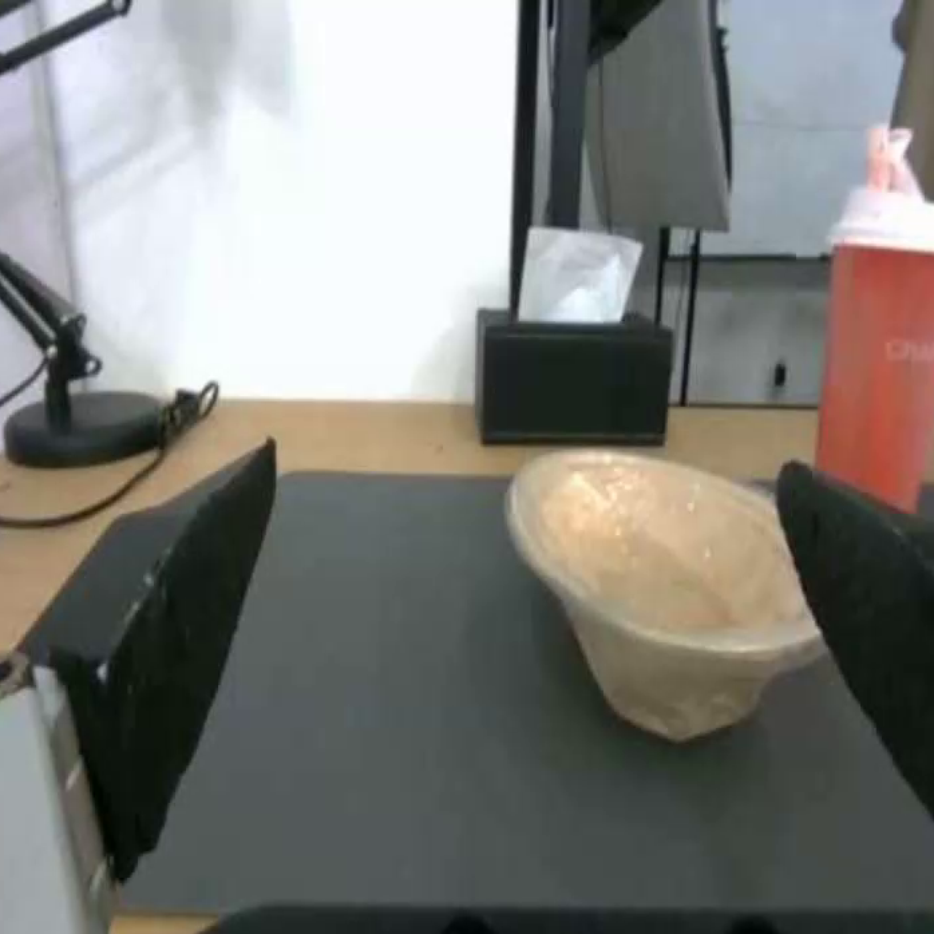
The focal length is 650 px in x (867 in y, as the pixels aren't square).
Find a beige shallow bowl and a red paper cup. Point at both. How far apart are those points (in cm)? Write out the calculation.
Beige shallow bowl: pixel (671, 590), depth ≈ 37.9 cm
Red paper cup: pixel (899, 349), depth ≈ 37.7 cm
Gap across the image ≈ 17.1 cm
Depth gap = 37.9 - 37.7 = 0.2 cm
Distance = √(gap across the image² + depth gap²) = √(17.1² + 0.2²) = 17.1 cm
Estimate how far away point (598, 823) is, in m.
0.27
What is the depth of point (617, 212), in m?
1.96
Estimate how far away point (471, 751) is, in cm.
30.6
